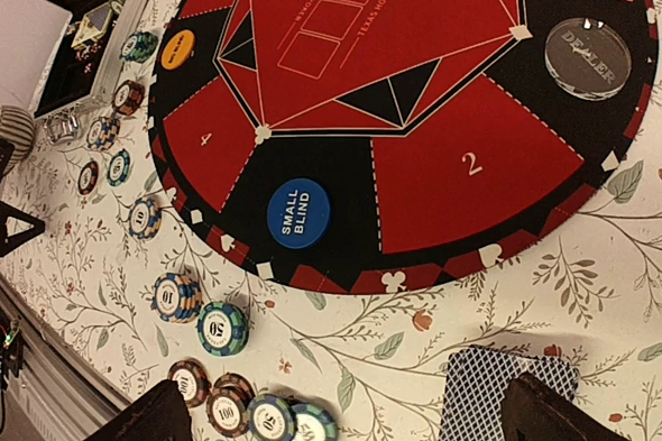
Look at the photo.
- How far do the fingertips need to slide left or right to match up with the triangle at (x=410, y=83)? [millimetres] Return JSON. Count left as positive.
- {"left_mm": -47}
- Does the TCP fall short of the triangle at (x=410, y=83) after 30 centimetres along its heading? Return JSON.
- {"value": false}
